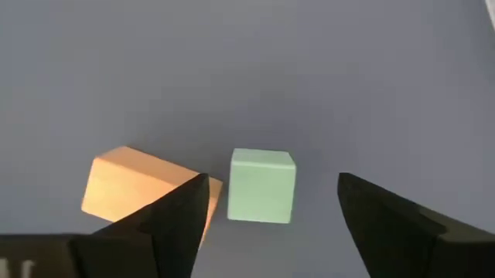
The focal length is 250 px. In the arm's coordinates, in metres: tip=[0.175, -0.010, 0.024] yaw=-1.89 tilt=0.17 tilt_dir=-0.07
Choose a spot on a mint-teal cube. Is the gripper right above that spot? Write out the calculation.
Mint-teal cube: pixel (262, 185)
Going straight down, the gripper lands at: (272, 182)
Offset right in the picture ~ -0.005 m
Offset up in the picture ~ -0.002 m
Picture right, in the arm's axes = (cos(yaw), sin(yaw)) = (cos(-1.89), sin(-1.89)) = (-0.314, -0.949)
Picture up, in the arm's axes = (-sin(yaw), cos(yaw)) = (0.949, -0.314)
Move = offset right * picture right + offset up * picture up = -0.005 * (-0.314, -0.949) + (-0.002) * (0.949, -0.314) = (0.000, 0.005) m
New position = tip + move = (0.175, -0.010) + (0.000, 0.005) = (0.175, -0.005) m
Length of the move = sqrt(0.000**2 + 0.005**2) = 0.005 m
Lined up (within 0.02 m)? 0.005 < 0.02, so yes
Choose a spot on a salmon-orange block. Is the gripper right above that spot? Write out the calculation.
Salmon-orange block: pixel (140, 191)
Going straight down, the gripper lands at: (272, 182)
Offset right in the picture ~ -0.061 m
Offset up in the picture ~ -0.007 m
Picture right, in the arm's axes = (cos(yaw), sin(yaw)) = (cos(-1.89), sin(-1.89)) = (-0.314, -0.949)
Picture up, in the arm's axes = (-sin(yaw), cos(yaw)) = (0.949, -0.314)
Move = offset right * picture right + offset up * picture up = -0.061 * (-0.314, -0.949) + (-0.007) * (0.949, -0.314) = (0.013, 0.060) m
New position = tip + move = (0.175, -0.010) + (0.013, 0.060) = (0.188, 0.050) m
Length of the move = sqrt(0.013**2 + 0.060**2) = 0.061 m
Lined up (within 0.02 m)? 0.061 >= 0.02, so no
